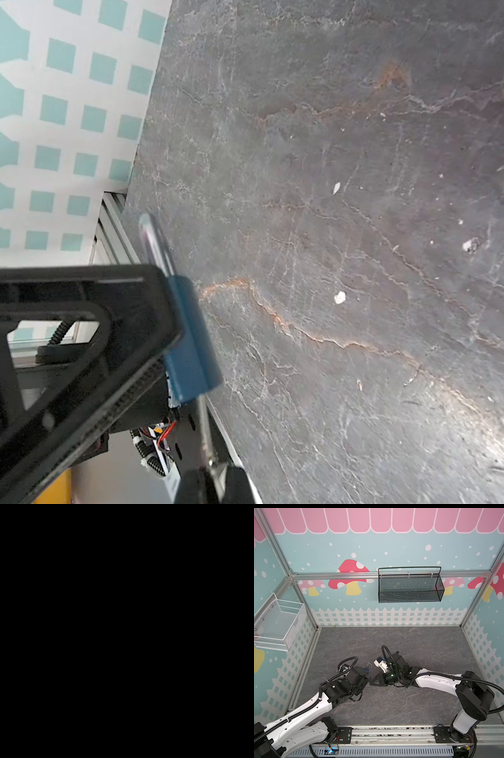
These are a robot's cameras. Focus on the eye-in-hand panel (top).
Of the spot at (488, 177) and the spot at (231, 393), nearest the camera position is the spot at (488, 177).
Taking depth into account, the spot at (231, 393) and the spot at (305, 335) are 9.5 centimeters apart.
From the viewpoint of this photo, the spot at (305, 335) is 25.4 centimeters away.
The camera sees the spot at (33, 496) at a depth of 8.3 centimeters.
